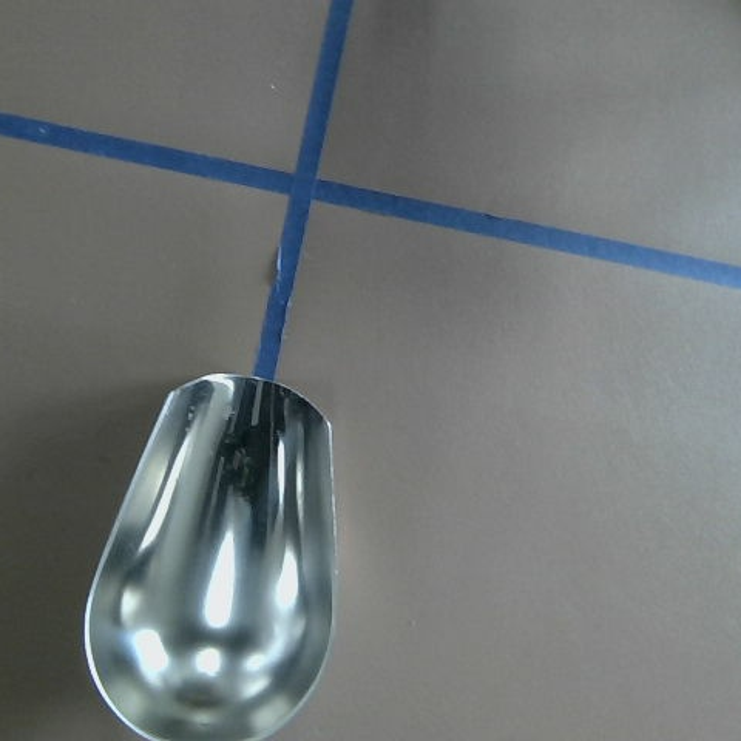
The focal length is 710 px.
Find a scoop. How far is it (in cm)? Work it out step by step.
Position in the image: (210, 605)
Edge pixels: (102, 558), (334, 558)
Apparent size = 334 − 102 = 232 px
True size ≈ 9.5 cm
Distance = focal length × true size / apparent size = 710 × 9.5 / 232 = 29.1 cm
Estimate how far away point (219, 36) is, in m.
0.33
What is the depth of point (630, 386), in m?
0.34
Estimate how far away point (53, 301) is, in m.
0.32
